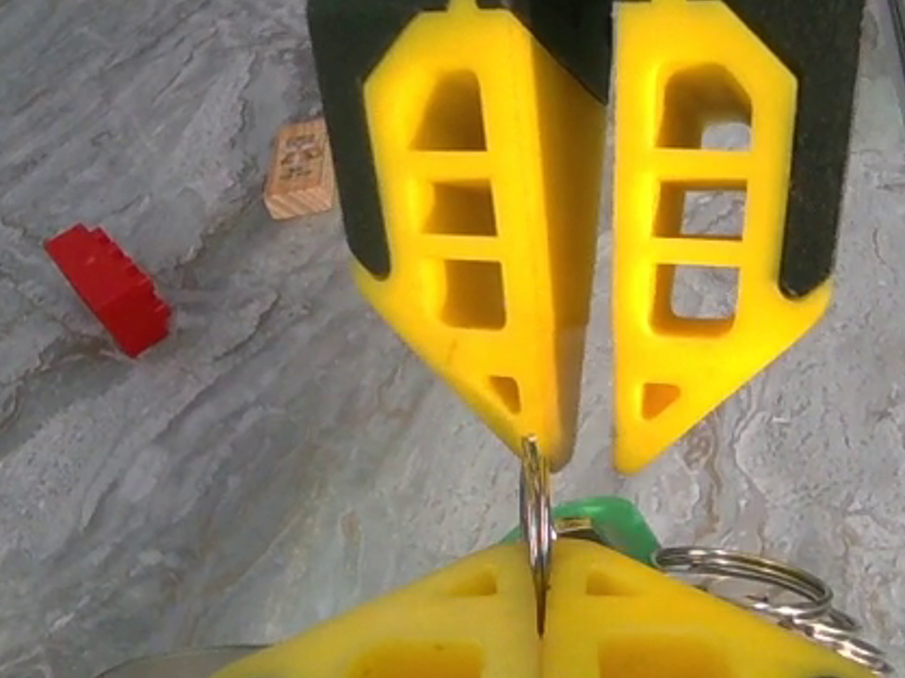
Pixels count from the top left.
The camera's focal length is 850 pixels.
What does the red block measure across?
Answer:
24 mm.
